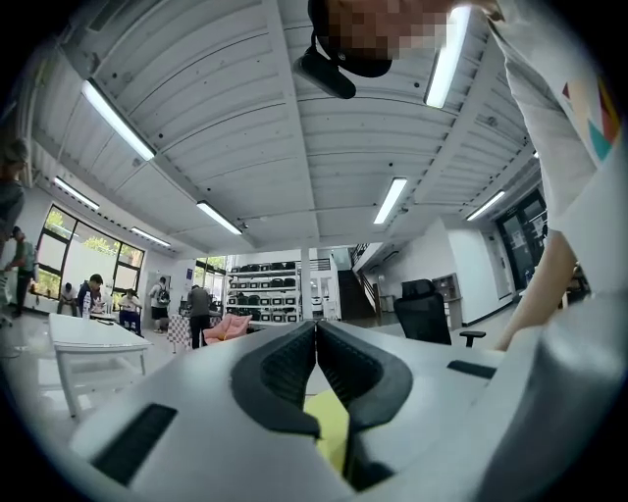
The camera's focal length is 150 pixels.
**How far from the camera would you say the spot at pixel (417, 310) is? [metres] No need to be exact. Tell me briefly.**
The spot at pixel (417, 310) sits about 1.1 m away.

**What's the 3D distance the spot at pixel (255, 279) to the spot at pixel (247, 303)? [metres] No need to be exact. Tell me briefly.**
The distance is about 0.6 m.

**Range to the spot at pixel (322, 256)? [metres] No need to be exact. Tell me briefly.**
The camera is 7.4 m from the spot at pixel (322, 256).

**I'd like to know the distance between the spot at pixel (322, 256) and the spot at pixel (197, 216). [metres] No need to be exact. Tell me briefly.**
Straight line: 5.6 m.

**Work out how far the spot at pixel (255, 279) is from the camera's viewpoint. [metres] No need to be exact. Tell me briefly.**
Maybe 3.6 m.

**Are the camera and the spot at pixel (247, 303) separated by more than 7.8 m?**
No

